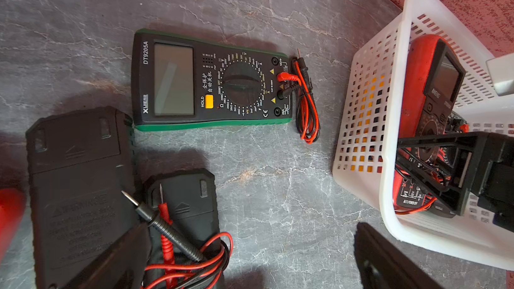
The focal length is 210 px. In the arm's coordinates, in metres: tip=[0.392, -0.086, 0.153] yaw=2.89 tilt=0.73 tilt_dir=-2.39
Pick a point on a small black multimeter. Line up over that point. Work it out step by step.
Small black multimeter: at (185, 208)
Spot straight below the gripper: (198, 189)
Gap right in the image ≈ -0.011 m
Gap up in the image ≈ -0.014 m
Image right, in the arm's axes = (cos(yaw), sin(yaw)) = (cos(2.89), sin(2.89)) = (-0.969, 0.249)
Image up, in the arm's axes = (-sin(yaw), cos(yaw)) = (-0.249, -0.969)
Move = gap right · image right + gap up · image up = -0.011 · (-0.969, 0.249) + (-0.014) · (-0.249, -0.969) = (0.014, 0.011) m
Goal = tip + move = (0.392, -0.086) + (0.014, 0.011) = (0.406, -0.075) m
Distance to move = √(0.014² + 0.011²) = 0.018 m
Already lined up (within 0.02 m)? 0.018 < 0.02, so yes
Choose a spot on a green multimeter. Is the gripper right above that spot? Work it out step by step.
Green multimeter: at (211, 80)
Spot straight below the gripper: (198, 189)
Gap right in the image ≈ 0.011 m
Gap up in the image ≈ 0.096 m
Image right, in the arm's axes = (cos(yaw), sin(yaw)) = (cos(2.89), sin(2.89)) = (-0.969, 0.249)
Image up, in the arm's axes = (-sin(yaw), cos(yaw)) = (-0.249, -0.969)
Move = gap right · image right + gap up · image up = 0.011 · (-0.969, 0.249) + 0.096 · (-0.249, -0.969) = (-0.035, -0.090) m
Goal = tip + move = (0.392, -0.086) + (-0.035, -0.090) = (0.357, -0.176) m
Distance to move = √((-0.035)² + (-0.090)²) = 0.097 m
Lined up (within 0.02 m)? 0.097 ≥ 0.02, so no
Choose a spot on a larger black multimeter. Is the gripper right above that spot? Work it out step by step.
Larger black multimeter: at (77, 188)
Spot straight below the gripper: (198, 189)
Gap right in the image ≈ -0.086 m
Gap up in the image ≈ 0.010 m
Image right, in the arm's axes = (cos(yaw), sin(yaw)) = (cos(2.89), sin(2.89)) = (-0.969, 0.249)
Image up, in the arm's axes = (-sin(yaw), cos(yaw)) = (-0.249, -0.969)
Move = gap right · image right + gap up · image up = -0.086 · (-0.969, 0.249) + 0.010 · (-0.249, -0.969) = (0.081, -0.031) m
Goal = tip + move = (0.392, -0.086) + (0.081, -0.031) = (0.473, -0.117) m
Distance to move = √(0.081² + (-0.031)²) = 0.087 m
Lined up (within 0.02 m)? 0.087 ≥ 0.02, so no
